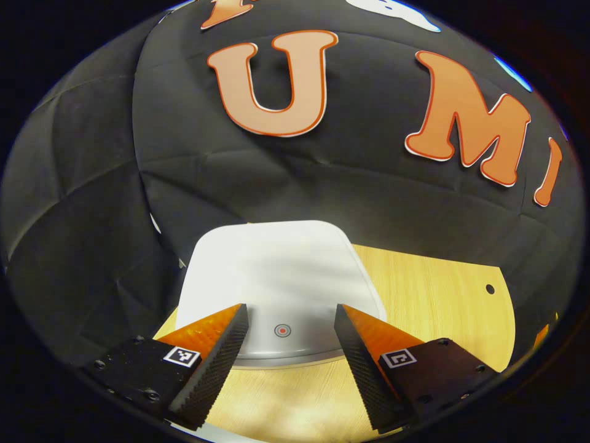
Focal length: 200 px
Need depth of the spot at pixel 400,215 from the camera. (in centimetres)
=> About 54.8cm from the camera.
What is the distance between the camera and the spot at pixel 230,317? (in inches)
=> Roughly 4.9in.
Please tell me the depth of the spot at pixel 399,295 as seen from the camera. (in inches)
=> That's 20.4in.
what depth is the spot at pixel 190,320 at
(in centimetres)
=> 16.4cm.
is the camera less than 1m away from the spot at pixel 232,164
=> Yes.
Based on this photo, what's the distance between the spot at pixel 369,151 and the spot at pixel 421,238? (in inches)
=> They're about 15.7in apart.
